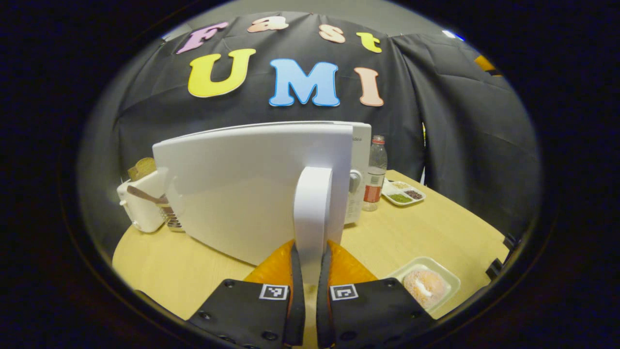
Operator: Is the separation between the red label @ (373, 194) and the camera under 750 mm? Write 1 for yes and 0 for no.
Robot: 1
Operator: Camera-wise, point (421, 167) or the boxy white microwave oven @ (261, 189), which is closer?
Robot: boxy white microwave oven @ (261, 189)
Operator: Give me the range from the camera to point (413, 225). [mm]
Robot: 355
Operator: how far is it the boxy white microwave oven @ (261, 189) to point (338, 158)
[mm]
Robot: 72
